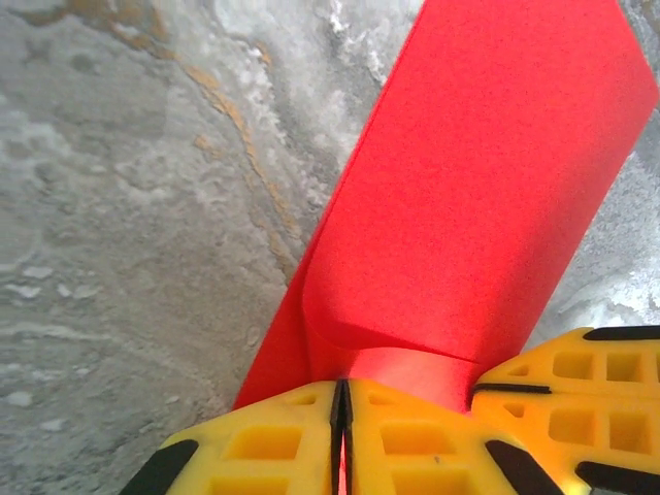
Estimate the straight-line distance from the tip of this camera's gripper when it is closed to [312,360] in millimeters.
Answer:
14

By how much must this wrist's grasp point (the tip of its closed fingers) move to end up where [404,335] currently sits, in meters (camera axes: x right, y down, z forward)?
(0.016, -0.013, 0.007)

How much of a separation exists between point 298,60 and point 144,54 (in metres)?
0.023

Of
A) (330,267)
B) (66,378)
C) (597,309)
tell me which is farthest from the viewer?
(597,309)

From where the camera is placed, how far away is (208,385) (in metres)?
0.075

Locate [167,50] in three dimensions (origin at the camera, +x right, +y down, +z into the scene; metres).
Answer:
(-0.022, -0.027, 0.054)

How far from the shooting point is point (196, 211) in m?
0.063

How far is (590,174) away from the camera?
0.122 metres

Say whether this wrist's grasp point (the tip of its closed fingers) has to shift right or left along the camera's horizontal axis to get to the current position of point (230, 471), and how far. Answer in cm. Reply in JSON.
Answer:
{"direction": "left", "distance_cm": 1.6}

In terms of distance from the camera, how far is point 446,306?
0.104 meters

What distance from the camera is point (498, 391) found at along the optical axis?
117mm

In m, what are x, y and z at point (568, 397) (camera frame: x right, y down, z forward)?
(0.061, 0.039, 0.105)

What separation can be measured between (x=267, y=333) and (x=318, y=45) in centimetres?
5.2

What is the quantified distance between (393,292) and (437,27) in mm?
55

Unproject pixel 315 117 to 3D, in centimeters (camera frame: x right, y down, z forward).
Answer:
(-0.3, -2.2, 6.8)

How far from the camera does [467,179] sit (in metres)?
0.093

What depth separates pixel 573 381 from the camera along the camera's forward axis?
4.27 inches

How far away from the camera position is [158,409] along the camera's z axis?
0.232ft

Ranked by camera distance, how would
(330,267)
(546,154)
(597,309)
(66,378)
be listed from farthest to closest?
(597,309) → (546,154) → (330,267) → (66,378)

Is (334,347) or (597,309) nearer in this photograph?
(334,347)

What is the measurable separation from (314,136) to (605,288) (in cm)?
14.4

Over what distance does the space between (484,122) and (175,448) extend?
8.7 centimetres

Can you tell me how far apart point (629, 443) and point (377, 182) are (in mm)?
87

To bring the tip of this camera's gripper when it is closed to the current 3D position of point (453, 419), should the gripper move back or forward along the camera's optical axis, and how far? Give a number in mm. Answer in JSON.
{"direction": "back", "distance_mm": 23}

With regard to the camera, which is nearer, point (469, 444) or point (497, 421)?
point (469, 444)

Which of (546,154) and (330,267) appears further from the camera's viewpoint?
(546,154)

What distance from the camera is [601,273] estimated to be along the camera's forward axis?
15.0 cm
